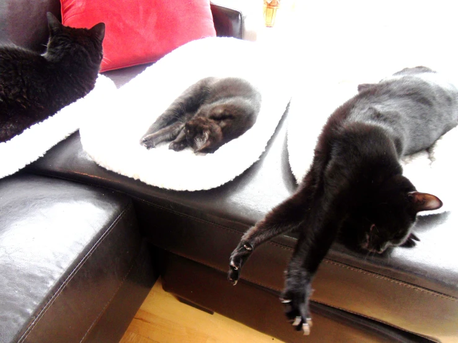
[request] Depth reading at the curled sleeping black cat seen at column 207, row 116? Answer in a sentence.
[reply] In camera coordinates, the curled sleeping black cat seen at column 207, row 116 has a depth of 889 mm.
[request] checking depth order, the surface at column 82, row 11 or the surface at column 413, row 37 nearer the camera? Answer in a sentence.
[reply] Out of the surface at column 82, row 11 and the surface at column 413, row 37, closest to the camera is the surface at column 82, row 11.
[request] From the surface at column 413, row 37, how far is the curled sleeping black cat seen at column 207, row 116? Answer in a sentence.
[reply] The straight-line distance between the surface at column 413, row 37 and the curled sleeping black cat seen at column 207, row 116 is 722 mm.
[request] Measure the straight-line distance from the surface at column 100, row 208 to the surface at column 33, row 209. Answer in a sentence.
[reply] Between the surface at column 100, row 208 and the surface at column 33, row 209, the distance is 104 mm.
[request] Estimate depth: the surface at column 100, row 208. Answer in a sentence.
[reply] The scene depth at the surface at column 100, row 208 is 663 mm.
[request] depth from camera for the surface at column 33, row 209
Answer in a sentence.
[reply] Seen from the camera, the surface at column 33, row 209 lies at a depth of 633 mm.
